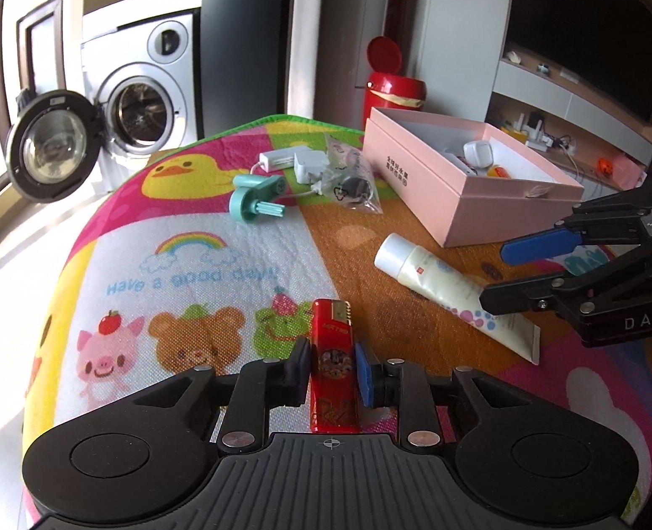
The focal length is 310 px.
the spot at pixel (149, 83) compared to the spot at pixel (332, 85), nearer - the spot at pixel (149, 83)
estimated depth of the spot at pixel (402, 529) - 3.6 cm
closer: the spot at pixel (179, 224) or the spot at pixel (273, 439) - the spot at pixel (273, 439)
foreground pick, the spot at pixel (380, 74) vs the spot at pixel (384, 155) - the spot at pixel (384, 155)
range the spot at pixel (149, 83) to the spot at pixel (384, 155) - 120.1 cm
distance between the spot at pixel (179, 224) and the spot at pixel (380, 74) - 116.1 cm
